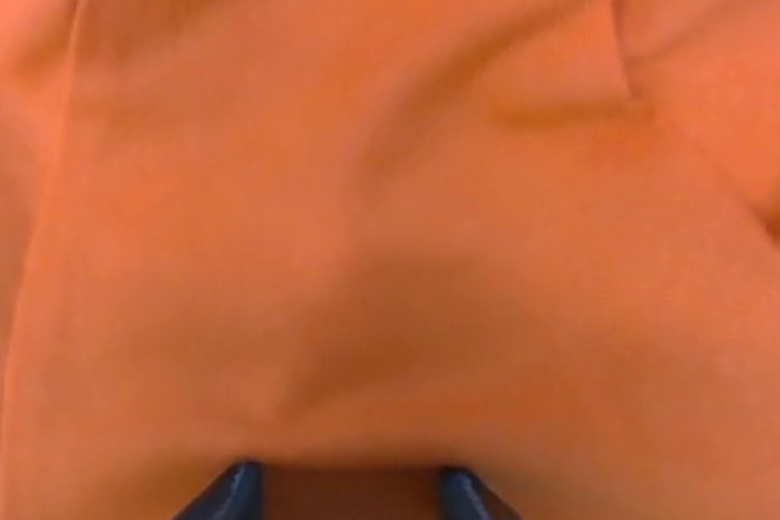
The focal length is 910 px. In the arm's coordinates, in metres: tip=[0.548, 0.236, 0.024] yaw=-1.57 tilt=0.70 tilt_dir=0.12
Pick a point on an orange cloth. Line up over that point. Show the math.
Orange cloth: pixel (362, 156)
Spot straight below the gripper: (347, 486)
Offset right in the image: about 0.003 m
Offset up in the image: about 0.053 m
Image right, in the arm's axes = (cos(yaw), sin(yaw)) = (cos(-1.57), sin(-1.57)) = (0.001, -1.000)
Image up, in the arm's axes = (-sin(yaw), cos(yaw)) = (1.000, 0.001)
Move = offset right * image right + offset up * image up = 0.003 * (0.001, -1.000) + 0.053 * (1.000, 0.001) = (0.053, -0.003) m
Target = tip + move = (0.548, 0.236) + (0.053, -0.003) = (0.601, 0.233) m
Length of the move = sqrt(0.053^2 + (-0.003)^2) = 0.053 m
Lined up to begin with (within 0.02 m)? 0.053 >= 0.02, so no
